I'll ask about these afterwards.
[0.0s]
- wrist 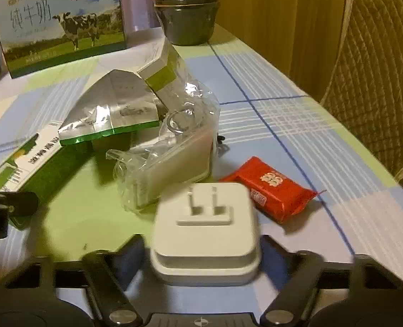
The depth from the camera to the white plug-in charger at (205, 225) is 131 millimeters.
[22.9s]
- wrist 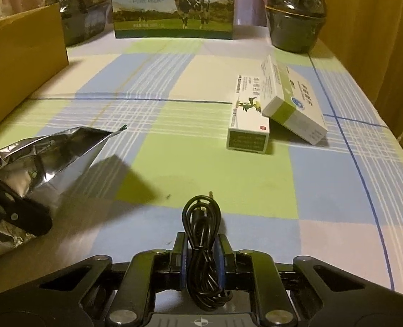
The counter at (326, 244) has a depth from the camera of 177 millimeters.
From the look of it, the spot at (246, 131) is 243 millimeters from the camera.
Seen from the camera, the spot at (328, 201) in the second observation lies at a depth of 209 millimeters.
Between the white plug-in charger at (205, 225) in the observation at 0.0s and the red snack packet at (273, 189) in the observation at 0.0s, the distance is 64 millimeters.
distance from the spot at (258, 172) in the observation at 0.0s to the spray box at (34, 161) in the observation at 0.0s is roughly 187 millimeters
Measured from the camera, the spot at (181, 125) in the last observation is 289 millimeters away.
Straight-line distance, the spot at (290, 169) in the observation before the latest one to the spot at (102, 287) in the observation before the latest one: 189 millimeters.
